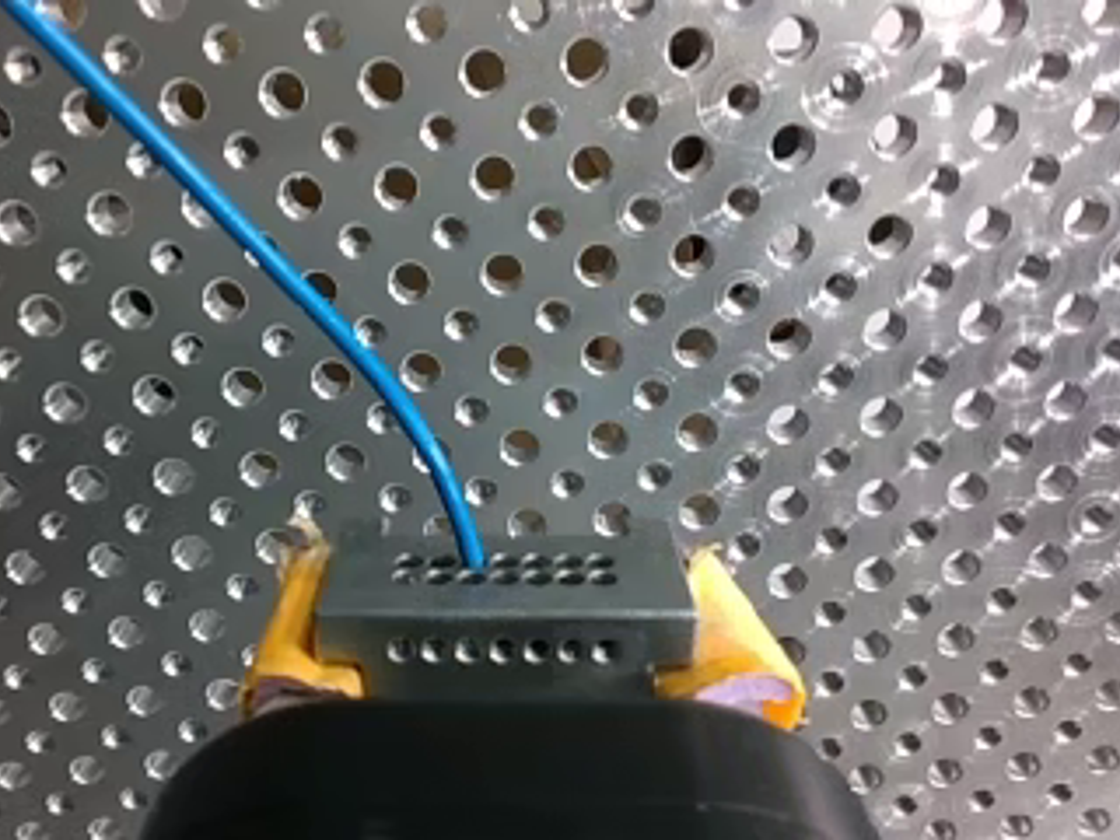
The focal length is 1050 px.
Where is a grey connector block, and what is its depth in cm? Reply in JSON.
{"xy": [558, 624], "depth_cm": 11.1}
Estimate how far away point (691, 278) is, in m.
0.22
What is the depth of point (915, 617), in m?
0.25
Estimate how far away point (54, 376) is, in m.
0.23
